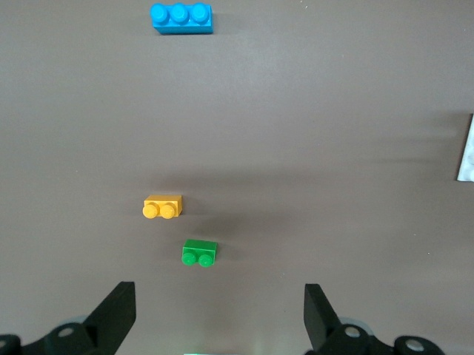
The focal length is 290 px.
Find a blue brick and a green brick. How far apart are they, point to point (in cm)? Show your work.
Blue brick: at (181, 17), depth ≈ 44.7 cm
Green brick: at (200, 252), depth ≈ 54.4 cm
Offset in the image plane ≈ 39.3 cm
Depth offset = 54.4 - 44.7 = 9.7 cm
Total distance = √(offset in the image plane² + depth offset²) = √(39.3² + 9.7²) = 40.5 cm
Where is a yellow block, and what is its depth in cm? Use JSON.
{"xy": [162, 206], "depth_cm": 53.0}
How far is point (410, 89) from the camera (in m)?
0.50
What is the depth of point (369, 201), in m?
0.56
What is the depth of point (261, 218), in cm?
57.8
